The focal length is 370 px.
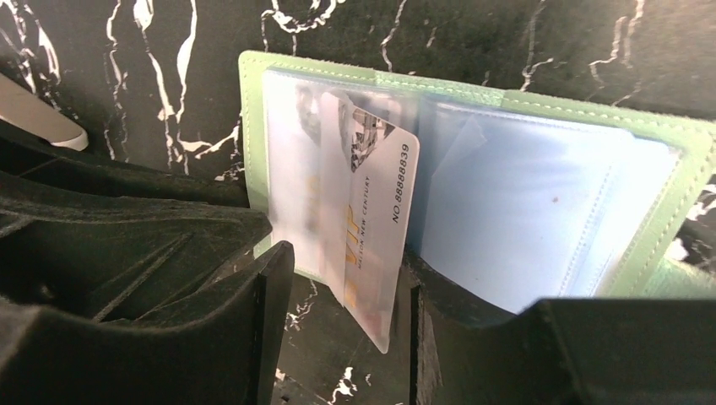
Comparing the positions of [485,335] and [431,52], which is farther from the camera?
[431,52]

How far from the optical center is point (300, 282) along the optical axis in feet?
0.639

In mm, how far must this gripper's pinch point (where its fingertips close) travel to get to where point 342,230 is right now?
8

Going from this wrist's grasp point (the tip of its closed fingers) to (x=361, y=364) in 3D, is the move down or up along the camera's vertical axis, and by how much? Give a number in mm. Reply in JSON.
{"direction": "down", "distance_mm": 70}

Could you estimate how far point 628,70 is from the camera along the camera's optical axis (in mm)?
100

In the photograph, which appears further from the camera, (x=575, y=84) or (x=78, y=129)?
(x=78, y=129)

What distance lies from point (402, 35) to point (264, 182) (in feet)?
0.290

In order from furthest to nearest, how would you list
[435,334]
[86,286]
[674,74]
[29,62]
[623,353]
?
1. [29,62]
2. [86,286]
3. [674,74]
4. [435,334]
5. [623,353]

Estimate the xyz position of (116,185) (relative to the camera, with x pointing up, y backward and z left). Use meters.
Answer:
(0.008, -0.141, 0.094)

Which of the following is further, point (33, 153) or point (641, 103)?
point (33, 153)

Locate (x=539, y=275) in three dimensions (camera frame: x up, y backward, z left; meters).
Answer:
(-0.024, -0.127, -0.063)

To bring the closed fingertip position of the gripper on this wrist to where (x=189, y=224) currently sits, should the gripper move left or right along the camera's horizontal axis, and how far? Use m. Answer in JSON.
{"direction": "left", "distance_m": 0.058}

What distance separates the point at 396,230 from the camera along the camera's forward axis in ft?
0.403

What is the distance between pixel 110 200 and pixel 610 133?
15.8cm

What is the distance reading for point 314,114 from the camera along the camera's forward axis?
0.145 metres

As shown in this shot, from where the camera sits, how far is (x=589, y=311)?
3.3 cm

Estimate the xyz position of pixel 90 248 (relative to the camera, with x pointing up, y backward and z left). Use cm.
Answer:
(-1.4, -12.1, 9.0)

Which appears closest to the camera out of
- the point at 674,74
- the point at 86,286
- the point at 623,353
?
the point at 623,353

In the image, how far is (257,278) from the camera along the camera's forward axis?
10.1 centimetres

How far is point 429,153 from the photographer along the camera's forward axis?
0.128m

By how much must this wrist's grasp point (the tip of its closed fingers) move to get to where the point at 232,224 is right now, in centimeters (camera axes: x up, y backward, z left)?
(1.0, -0.5, 4.5)

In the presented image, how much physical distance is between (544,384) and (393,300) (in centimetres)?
10.4

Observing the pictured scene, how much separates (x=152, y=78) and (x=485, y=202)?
0.166 m

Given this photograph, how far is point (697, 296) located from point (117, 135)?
273mm

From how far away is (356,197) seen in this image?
137mm

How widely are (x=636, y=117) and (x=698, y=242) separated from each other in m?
0.044

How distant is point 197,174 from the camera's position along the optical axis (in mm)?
193
